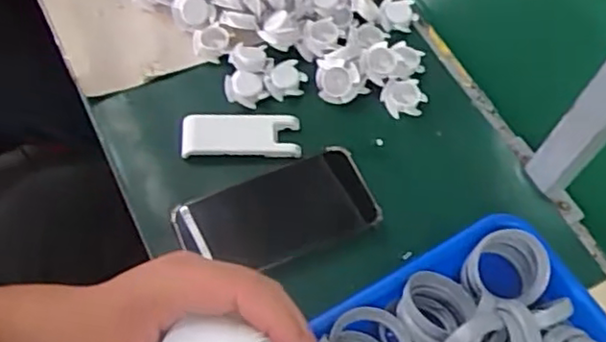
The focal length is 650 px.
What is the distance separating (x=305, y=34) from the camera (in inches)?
25.06

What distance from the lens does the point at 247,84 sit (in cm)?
61.6

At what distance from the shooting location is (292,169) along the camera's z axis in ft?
1.887

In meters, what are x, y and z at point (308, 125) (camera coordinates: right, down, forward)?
(0.005, -0.042, 0.602)

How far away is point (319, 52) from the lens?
25.00 inches

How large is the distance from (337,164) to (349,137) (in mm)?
39

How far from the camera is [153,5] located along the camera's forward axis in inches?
26.23

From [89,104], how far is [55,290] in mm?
284

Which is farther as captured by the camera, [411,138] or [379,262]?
[411,138]

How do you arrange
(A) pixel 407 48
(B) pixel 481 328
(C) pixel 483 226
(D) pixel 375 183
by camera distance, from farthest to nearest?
(A) pixel 407 48, (D) pixel 375 183, (C) pixel 483 226, (B) pixel 481 328

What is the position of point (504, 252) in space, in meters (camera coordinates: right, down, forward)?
(0.166, 0.067, 0.535)

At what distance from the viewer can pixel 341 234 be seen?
545 millimetres

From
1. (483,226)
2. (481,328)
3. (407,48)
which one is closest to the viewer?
(481,328)

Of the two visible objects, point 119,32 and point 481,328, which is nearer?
point 481,328

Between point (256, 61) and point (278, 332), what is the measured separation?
1.231ft

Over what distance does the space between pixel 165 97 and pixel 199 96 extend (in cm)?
3.3

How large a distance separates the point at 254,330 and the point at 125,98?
14.88 inches

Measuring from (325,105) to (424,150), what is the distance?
0.102 m

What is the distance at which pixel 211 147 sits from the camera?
57.8cm

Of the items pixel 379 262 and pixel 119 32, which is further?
pixel 119 32

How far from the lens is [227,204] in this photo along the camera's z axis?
55.8 cm

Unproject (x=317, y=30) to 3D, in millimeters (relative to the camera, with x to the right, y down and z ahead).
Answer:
(15, -139, 641)

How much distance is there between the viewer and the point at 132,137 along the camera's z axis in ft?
1.945
